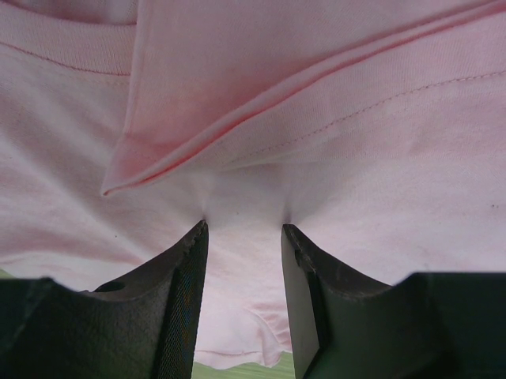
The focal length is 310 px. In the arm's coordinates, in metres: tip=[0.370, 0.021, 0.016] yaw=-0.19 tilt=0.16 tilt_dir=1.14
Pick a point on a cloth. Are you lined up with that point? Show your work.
Cloth: at (345, 118)
Spot straight below the gripper: (246, 226)
Error right in the image ≈ 0.034 m
Error up in the image ≈ 0.060 m
Image right, in the arm's axes = (cos(yaw), sin(yaw)) = (cos(-0.19), sin(-0.19)) = (0.982, -0.189)
Image up, in the arm's axes = (-sin(yaw), cos(yaw)) = (0.189, 0.982)
Move = error right · image right + error up · image up = 0.034 · (0.982, -0.189) + 0.060 · (0.189, 0.982) = (0.045, 0.052) m
New position = tip + move = (0.370, 0.021) + (0.045, 0.052) = (0.415, 0.073) m
Distance to move = √(0.045² + 0.052²) = 0.069 m
Lined up (within 0.02 m)? 0.069 ≥ 0.02, so no
